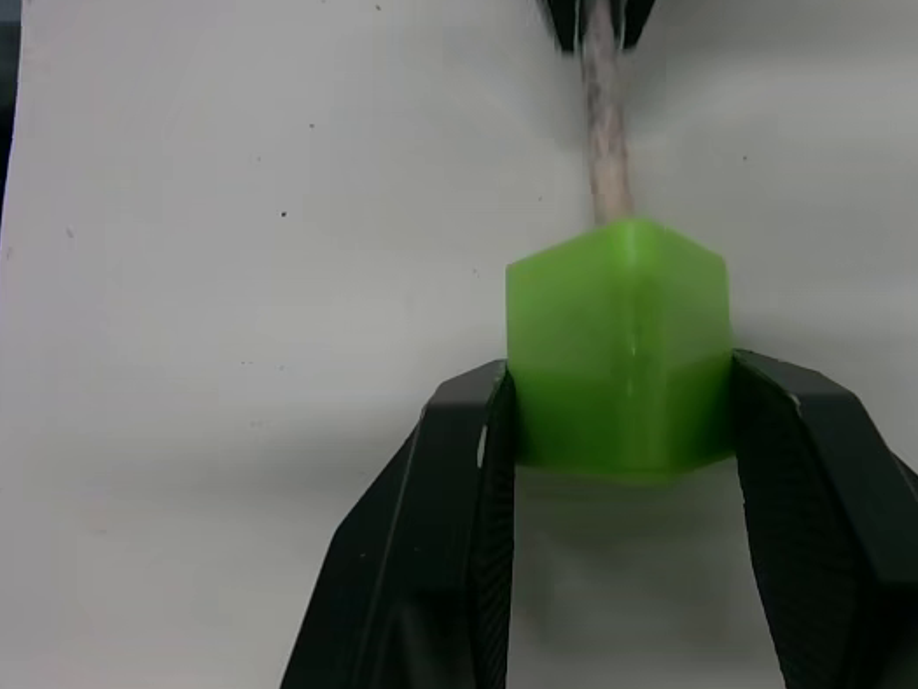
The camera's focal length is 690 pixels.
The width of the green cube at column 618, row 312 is 3 cm.
